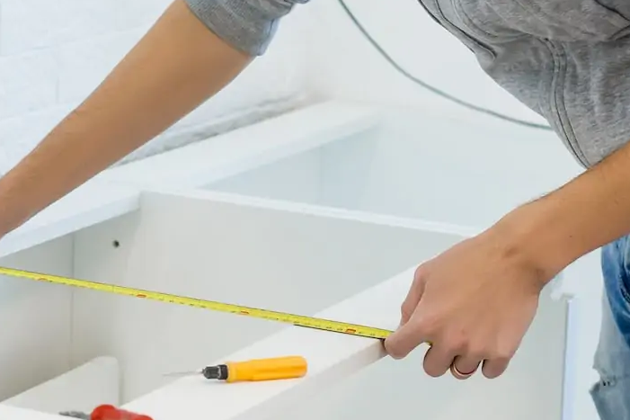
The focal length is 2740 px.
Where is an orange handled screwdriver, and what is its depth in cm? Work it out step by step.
Pixel: (255, 370)
Endpoints: (166, 374), (307, 366)
Apparent size = sqrt((307 - 166)^2 + (374 - 366)^2) = 141 px
Actual size ≈ 12.9 cm
Depth = focal length * actual size / apparent size = 2740 * 12.9 / 141 = 250.7 cm
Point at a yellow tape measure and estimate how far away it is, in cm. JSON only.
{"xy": [150, 295], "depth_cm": 280.8}
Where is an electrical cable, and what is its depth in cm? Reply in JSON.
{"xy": [420, 81], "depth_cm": 408.8}
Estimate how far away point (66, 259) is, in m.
3.265
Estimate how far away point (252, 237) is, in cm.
318.0
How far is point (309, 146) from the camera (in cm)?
380.2
